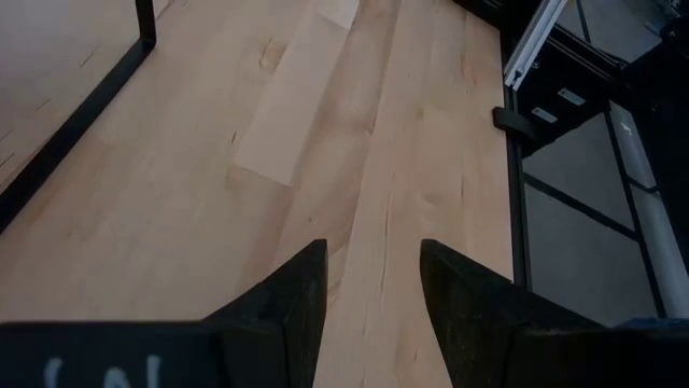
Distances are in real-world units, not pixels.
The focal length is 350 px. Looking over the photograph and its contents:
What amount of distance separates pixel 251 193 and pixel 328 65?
14.7cm

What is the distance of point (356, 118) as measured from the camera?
0.970ft

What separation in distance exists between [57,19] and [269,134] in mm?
151

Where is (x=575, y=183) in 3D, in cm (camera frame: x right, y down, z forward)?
(127.5, -7.9, 193.1)

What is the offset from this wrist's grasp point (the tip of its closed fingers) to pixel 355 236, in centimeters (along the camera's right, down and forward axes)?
(-0.4, 0.8, 13.8)

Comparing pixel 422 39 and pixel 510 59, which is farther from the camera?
pixel 510 59

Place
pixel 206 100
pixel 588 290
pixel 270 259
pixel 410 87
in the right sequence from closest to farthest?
pixel 270 259
pixel 206 100
pixel 410 87
pixel 588 290

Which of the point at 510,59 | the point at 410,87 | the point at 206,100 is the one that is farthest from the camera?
the point at 510,59

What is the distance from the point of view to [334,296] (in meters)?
0.223

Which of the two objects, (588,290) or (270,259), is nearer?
(270,259)

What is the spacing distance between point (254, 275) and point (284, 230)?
0.116 feet

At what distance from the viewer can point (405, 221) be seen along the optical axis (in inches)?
10.68

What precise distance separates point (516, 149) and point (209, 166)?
12.12 inches

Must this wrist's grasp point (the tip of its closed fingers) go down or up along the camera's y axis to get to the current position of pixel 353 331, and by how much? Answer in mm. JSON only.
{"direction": "down", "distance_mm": 65}

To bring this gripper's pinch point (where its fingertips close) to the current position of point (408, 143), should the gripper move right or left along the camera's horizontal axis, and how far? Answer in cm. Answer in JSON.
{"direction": "right", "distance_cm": 4.4}

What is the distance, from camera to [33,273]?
166mm

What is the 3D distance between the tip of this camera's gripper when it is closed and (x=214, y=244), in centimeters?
13.2

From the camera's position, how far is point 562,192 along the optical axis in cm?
184.3

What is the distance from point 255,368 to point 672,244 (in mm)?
2808

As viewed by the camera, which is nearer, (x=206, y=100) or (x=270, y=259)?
(x=270, y=259)

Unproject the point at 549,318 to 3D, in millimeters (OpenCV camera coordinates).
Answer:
(35, 21, 60)

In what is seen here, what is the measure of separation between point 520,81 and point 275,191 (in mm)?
350

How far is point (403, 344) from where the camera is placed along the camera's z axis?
229 mm

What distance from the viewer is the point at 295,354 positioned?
2.51 inches

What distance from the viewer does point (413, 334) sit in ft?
0.770

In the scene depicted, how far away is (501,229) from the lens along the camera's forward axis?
12.25 inches

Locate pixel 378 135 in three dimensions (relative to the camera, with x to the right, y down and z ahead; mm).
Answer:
(27, -53, 297)
